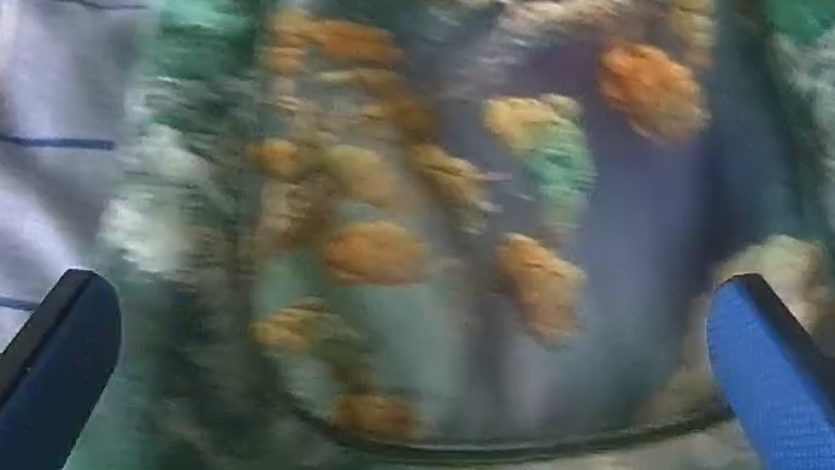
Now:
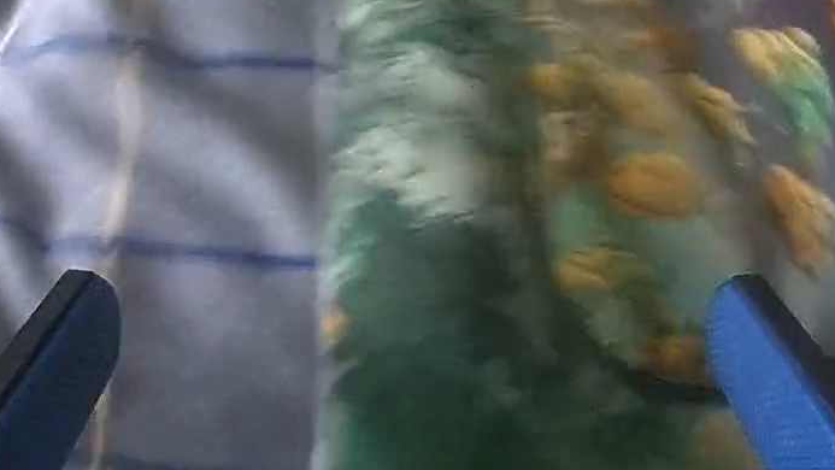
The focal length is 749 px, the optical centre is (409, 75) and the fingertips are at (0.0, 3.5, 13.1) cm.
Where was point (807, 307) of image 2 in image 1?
[538, 377]
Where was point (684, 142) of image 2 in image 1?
[409, 211]
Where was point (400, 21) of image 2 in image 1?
[157, 106]
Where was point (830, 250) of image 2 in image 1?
[571, 318]
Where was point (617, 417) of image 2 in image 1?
[312, 469]
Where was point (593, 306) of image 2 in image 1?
[291, 364]
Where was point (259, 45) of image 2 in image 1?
[72, 128]
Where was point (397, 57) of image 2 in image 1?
[146, 137]
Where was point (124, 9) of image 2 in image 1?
out of view
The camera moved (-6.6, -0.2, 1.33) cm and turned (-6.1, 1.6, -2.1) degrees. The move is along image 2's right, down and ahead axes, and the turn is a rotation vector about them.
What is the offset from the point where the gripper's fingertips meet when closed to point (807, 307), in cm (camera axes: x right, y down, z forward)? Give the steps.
In image 1: (538, 377)
Lens distortion: too large to triangulate
Estimated depth ≈ 14.1 cm
Right of the camera ≈ 8.7 cm
Down from the camera ≈ 5.1 cm
From the fingertips = (right, down, depth) - fingertips = (8.7, 5.1, 14.1) - (0.0, 3.5, 13.1) = (8.7, 1.6, 1.0) cm
Would closing now pinch that exact spot? no
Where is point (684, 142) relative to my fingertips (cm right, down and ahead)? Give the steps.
In image 1: (409, 211)
Lens distortion: small
Corrected for the turn = (409, 211) rotated by (6.1, -1.6, 2.1) degrees = (385, 129)
Shift in x = 385 - 684 = -299 px
Pixels from centre = 385 - 409 = -24 px
Depth = (focal length · move right - pixels from centre · move ahead) / shift = (749 · (-6.6) - (-24) · 1.33) / (-299) = (-4943.4 - (-31.92)) / (-299) = -4911.48 / (-299) = 16.4 cm
Right of the camera ≈ 6.4 cm
Down from the camera ≈ 1.5 cm
From the fingertips = (right, down, depth) - fingertips = (6.4, 1.5, 16.4) - (0.0, 3.5, 13.1) = (6.4, -2.0, 3.3) cm
Would closing now pinch that exact spot? no
